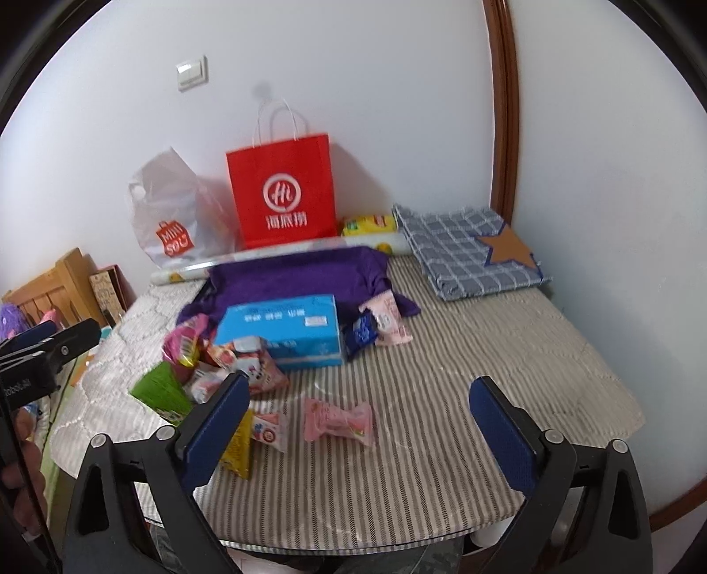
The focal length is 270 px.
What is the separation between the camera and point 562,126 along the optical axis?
0.360 m

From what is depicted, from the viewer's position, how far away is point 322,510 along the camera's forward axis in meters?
0.183

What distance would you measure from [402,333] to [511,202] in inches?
21.73

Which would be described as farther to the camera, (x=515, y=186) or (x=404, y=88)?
(x=515, y=186)

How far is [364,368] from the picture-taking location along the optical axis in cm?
32.6

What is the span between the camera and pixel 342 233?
0.617m

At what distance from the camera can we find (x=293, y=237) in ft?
1.964

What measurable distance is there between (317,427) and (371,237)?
428 mm

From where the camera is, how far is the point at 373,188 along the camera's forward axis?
2.162 ft

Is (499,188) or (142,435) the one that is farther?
(499,188)

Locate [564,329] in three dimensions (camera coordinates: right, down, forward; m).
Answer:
(0.334, 0.047, 0.350)

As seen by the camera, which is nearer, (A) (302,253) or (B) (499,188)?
(A) (302,253)

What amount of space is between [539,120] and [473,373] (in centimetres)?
59.6

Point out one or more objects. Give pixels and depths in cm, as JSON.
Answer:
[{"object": "pink candy", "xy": [338, 420], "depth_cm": 26.0}, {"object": "striped tablecloth", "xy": [420, 464], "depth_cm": 21.8}]

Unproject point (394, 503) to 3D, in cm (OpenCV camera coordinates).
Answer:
(3.1, 17.6, 18.7)

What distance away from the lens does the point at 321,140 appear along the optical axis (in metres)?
0.477

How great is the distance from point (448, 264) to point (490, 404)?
0.414 metres

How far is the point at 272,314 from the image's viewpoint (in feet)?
1.072
